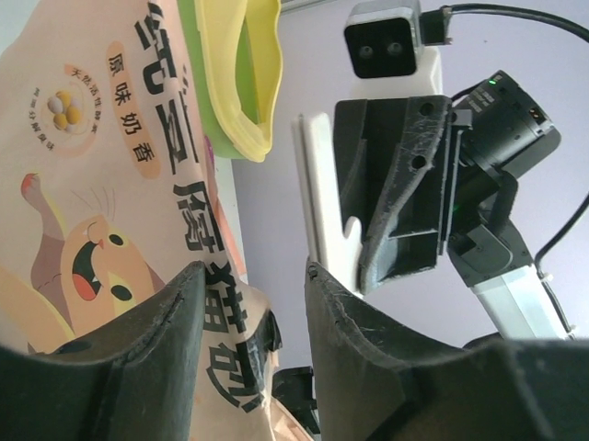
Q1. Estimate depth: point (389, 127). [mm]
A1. approximately 241 mm

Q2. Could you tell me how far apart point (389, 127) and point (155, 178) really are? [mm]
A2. approximately 148 mm

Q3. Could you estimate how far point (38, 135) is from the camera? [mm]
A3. approximately 170 mm

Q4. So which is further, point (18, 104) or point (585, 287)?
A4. point (585, 287)

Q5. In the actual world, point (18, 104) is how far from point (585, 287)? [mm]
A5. approximately 957 mm

